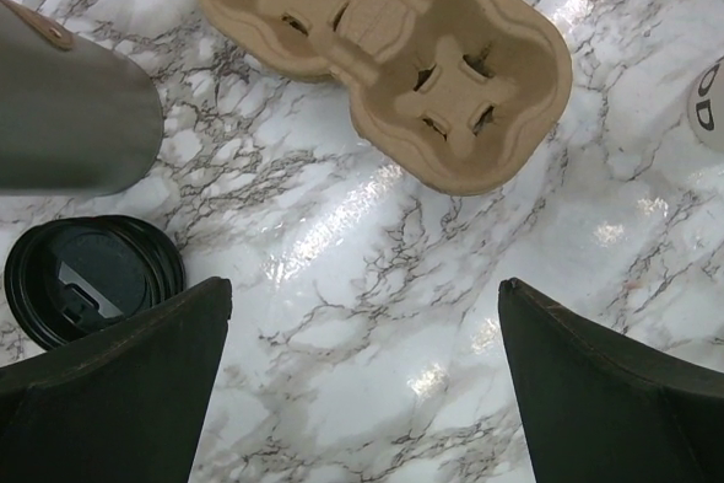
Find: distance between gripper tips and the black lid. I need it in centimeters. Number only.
24.1
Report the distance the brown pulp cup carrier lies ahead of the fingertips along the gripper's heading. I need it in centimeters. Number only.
17.9
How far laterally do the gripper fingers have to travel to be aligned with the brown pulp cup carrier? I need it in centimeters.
5.1 to the right
